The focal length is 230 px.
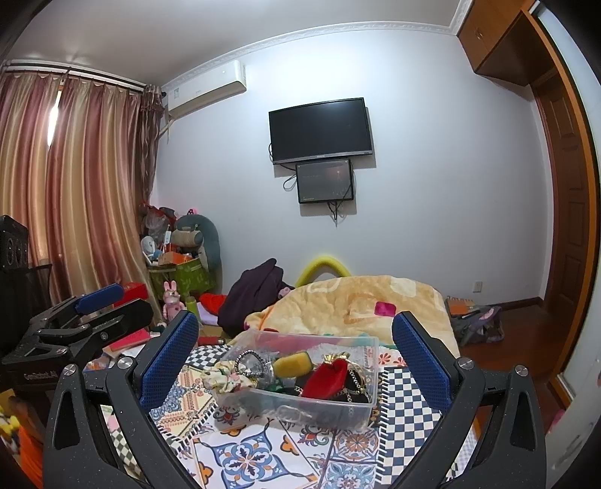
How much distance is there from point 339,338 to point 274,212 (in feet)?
4.849

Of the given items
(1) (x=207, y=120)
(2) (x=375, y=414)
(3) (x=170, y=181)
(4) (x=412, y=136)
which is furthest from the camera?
(3) (x=170, y=181)

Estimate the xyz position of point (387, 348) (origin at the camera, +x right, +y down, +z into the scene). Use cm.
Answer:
(22.9, 24.1, 49.4)

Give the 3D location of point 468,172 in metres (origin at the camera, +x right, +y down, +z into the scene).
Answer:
(1.307, -0.574, 1.289)

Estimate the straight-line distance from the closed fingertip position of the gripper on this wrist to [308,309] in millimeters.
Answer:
821

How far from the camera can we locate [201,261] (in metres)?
1.813

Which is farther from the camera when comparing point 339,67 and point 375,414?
point 339,67

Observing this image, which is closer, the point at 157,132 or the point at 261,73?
the point at 261,73

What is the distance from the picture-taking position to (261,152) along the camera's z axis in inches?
67.49

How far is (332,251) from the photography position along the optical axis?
67.66 inches

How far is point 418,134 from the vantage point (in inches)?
53.40

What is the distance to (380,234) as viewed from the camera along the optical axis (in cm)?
159.1

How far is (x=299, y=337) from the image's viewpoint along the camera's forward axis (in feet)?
1.373

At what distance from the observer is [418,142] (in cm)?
137.0

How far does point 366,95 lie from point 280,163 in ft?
2.802

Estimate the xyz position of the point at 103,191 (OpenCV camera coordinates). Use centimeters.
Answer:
(-153.6, -47.1, 137.3)

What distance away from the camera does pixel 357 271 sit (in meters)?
1.694

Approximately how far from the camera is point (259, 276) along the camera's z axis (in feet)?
3.805

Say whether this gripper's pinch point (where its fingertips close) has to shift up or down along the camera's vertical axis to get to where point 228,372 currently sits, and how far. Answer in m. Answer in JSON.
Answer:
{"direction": "down", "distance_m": 0.149}

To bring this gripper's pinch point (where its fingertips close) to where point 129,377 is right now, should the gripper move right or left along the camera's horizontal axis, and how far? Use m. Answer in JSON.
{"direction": "left", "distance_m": 0.059}

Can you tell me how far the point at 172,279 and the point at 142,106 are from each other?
1767 millimetres

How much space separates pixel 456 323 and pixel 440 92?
168.8 centimetres

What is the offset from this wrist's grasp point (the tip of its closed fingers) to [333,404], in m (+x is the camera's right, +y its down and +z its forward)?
(0.050, 0.158, 0.113)

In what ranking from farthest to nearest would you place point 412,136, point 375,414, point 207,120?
1. point 207,120
2. point 412,136
3. point 375,414

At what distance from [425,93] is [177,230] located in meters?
2.365

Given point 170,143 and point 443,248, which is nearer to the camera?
point 443,248

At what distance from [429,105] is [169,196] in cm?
245.0
